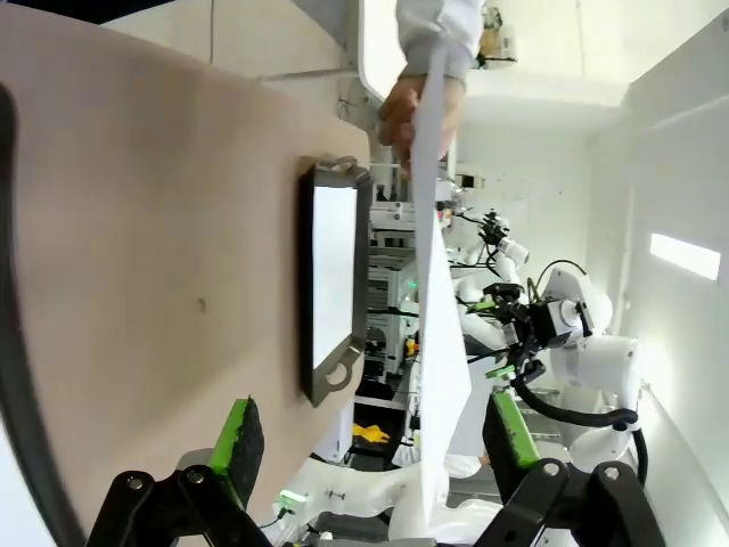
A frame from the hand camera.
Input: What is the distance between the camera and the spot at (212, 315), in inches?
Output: 16.1 in
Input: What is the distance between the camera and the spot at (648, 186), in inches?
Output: 116.5 in
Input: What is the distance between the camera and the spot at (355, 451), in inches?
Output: 126.4 in
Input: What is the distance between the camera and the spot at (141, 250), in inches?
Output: 12.0 in
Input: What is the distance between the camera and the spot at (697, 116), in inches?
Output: 79.1 in
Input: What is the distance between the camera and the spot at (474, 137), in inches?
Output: 183.9 in
